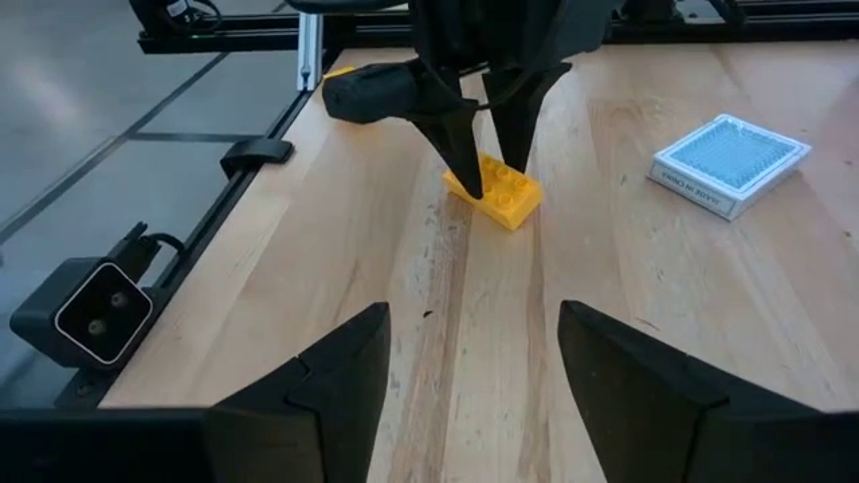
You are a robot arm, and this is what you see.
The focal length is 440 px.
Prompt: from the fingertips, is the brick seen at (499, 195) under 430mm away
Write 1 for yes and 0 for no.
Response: 1

